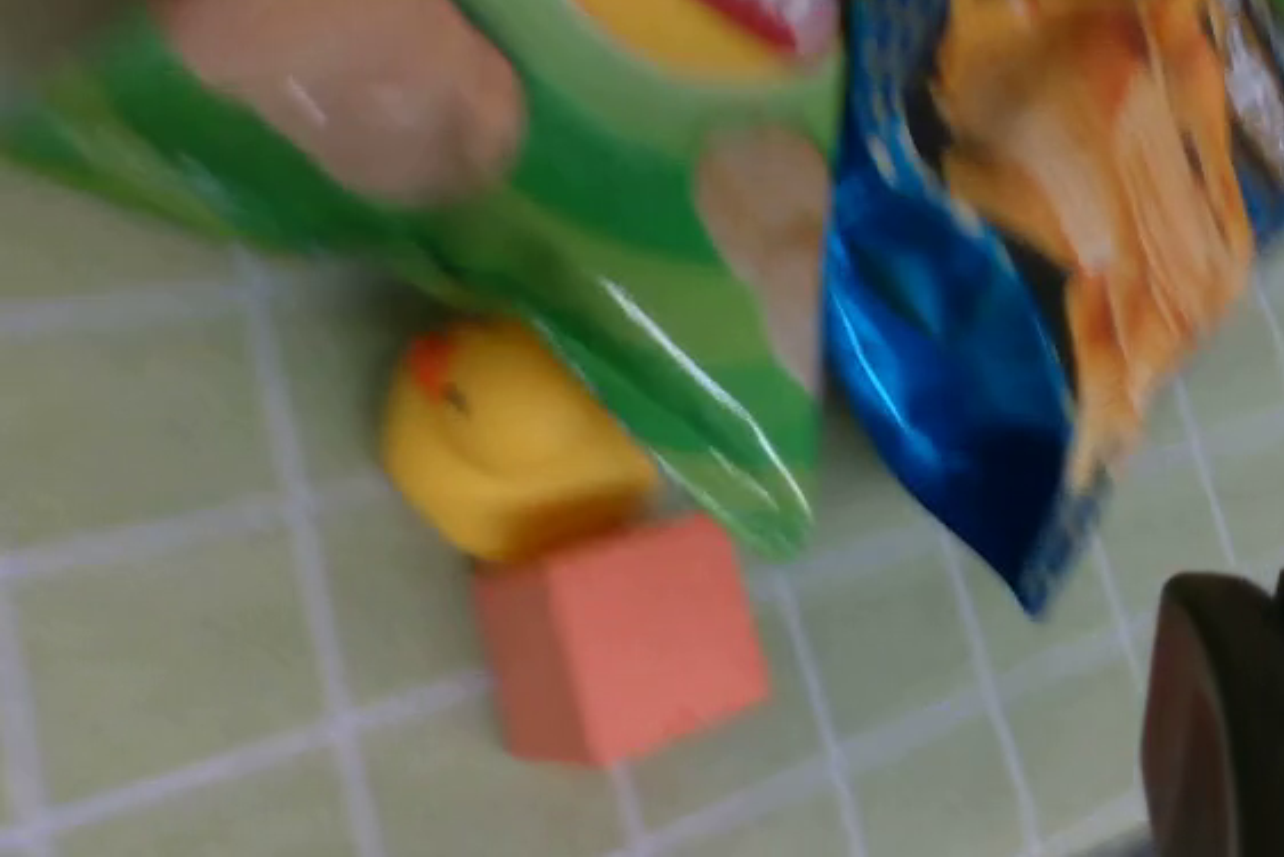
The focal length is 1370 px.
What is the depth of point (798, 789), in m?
0.290
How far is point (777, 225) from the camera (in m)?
0.228
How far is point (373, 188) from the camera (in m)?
0.211
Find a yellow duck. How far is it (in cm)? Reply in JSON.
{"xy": [508, 439], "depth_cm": 23.6}
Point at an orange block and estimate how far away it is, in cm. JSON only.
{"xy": [618, 641], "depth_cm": 23.7}
